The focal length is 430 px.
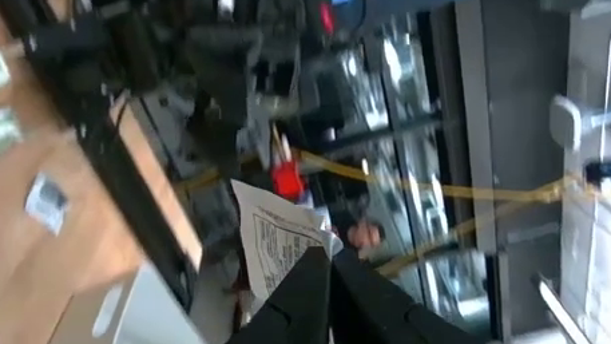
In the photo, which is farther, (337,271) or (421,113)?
(421,113)

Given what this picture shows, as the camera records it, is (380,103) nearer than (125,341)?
No

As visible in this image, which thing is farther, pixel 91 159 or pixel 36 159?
pixel 91 159

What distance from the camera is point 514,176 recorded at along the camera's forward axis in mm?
3540

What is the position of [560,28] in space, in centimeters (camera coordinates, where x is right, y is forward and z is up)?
(182.4, 319.6, 102.0)

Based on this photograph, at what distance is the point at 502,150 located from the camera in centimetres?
346.8

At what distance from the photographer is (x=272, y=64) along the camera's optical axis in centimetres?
40.9

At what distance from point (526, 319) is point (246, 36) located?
175.46 inches

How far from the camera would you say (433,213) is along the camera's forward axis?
3.631m

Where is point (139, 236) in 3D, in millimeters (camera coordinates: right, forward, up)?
(-237, 612, -92)

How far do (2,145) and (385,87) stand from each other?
3.108 metres

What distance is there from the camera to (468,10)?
3.128 metres

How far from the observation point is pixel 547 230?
3.709 meters

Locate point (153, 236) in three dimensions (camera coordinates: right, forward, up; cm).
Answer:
(-22.5, 63.2, -9.5)

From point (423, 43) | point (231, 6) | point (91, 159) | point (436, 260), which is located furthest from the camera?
point (436, 260)

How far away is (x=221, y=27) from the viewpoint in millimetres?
335

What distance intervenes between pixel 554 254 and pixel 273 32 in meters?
4.107

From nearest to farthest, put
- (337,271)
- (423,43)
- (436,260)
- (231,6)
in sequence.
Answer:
(337,271), (231,6), (423,43), (436,260)

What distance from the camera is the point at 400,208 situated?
3.599 meters

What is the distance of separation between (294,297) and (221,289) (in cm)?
324.0

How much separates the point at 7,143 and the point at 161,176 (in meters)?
0.334

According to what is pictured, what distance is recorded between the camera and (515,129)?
342.2 cm

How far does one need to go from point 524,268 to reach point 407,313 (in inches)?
168.66
